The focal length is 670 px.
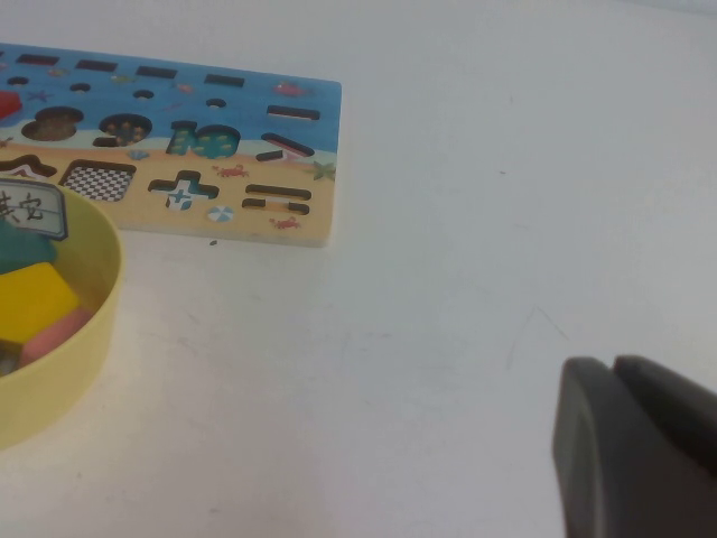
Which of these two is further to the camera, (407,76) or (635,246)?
(407,76)

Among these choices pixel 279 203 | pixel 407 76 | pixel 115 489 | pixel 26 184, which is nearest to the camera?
pixel 115 489

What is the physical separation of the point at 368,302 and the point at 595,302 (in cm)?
11.4

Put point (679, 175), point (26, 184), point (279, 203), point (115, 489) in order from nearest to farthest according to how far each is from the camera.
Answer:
1. point (115, 489)
2. point (26, 184)
3. point (279, 203)
4. point (679, 175)

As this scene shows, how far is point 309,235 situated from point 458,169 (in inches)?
4.81

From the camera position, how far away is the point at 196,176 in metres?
0.39

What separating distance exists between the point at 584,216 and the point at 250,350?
0.705 feet

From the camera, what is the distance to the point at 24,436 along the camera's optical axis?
10.04 inches

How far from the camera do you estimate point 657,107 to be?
19.88 inches

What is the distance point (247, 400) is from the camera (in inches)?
10.97

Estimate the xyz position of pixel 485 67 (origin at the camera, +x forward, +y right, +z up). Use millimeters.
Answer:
(533, 107, 164)

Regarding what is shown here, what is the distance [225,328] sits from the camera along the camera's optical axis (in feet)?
1.02

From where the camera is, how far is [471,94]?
50.0cm

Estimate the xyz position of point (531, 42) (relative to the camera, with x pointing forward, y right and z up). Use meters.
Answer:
(0.571, 0.152, 0.197)

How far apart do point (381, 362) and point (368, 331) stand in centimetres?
2.0

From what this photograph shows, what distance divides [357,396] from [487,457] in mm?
58

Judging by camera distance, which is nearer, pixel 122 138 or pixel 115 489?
pixel 115 489

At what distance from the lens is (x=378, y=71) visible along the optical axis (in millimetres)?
517

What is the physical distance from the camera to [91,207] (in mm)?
294

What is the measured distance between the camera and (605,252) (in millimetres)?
372

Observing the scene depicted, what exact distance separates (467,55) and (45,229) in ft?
1.20

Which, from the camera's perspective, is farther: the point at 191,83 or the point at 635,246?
the point at 191,83

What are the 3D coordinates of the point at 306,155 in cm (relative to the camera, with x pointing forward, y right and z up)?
(41.1, -2.6, 7.4)
